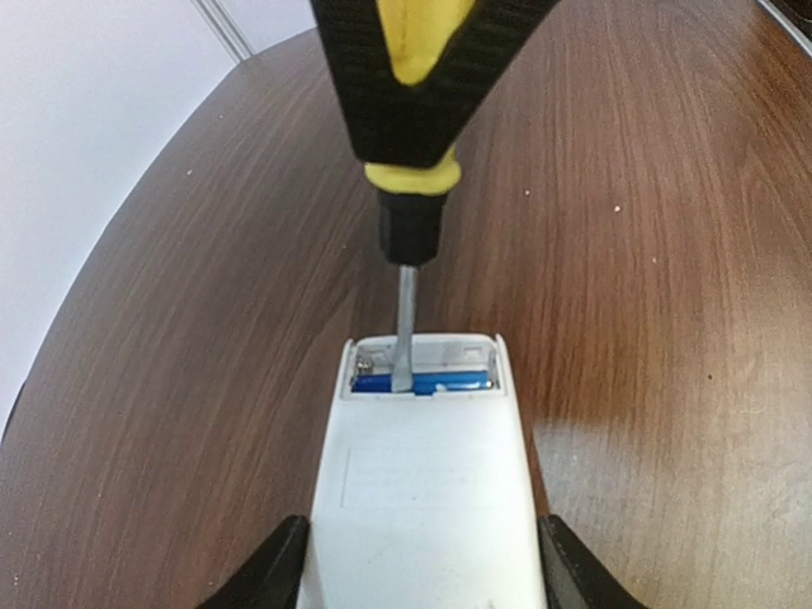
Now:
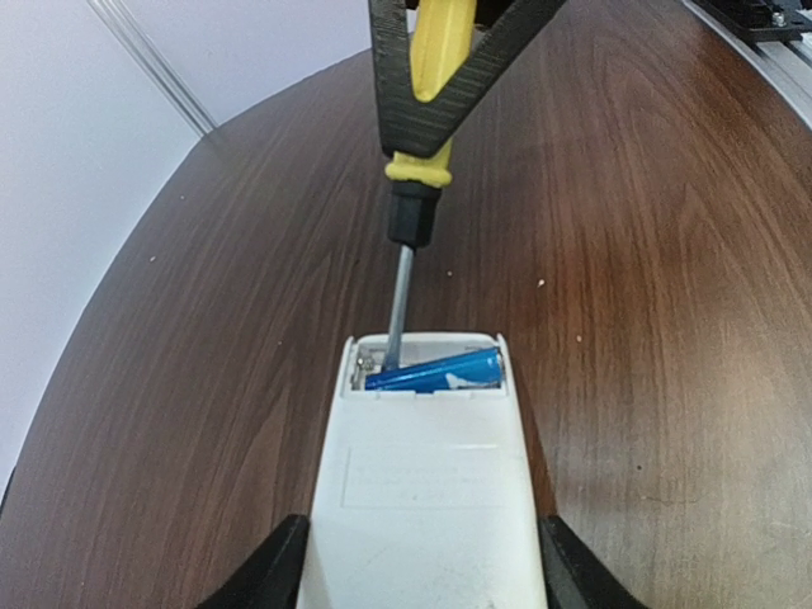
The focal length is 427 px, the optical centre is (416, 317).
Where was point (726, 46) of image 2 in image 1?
[784, 31]
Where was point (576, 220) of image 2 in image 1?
[649, 161]
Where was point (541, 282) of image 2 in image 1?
[618, 210]
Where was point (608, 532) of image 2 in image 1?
[685, 434]
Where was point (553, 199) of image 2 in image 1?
[626, 140]
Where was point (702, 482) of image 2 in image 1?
[764, 397]
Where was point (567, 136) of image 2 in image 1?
[637, 88]
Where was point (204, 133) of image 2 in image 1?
[241, 60]
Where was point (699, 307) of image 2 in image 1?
[759, 249]
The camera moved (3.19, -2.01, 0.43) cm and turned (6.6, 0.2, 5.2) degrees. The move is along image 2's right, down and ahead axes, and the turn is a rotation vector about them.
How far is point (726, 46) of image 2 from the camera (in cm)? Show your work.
In image 1: (784, 31)
Lens distortion: too large to triangulate
Depth by eye ≈ 19.9 cm
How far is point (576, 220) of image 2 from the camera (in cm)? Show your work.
In image 1: (649, 161)
Lens distortion: too large to triangulate
Depth by eye ≈ 17.4 cm
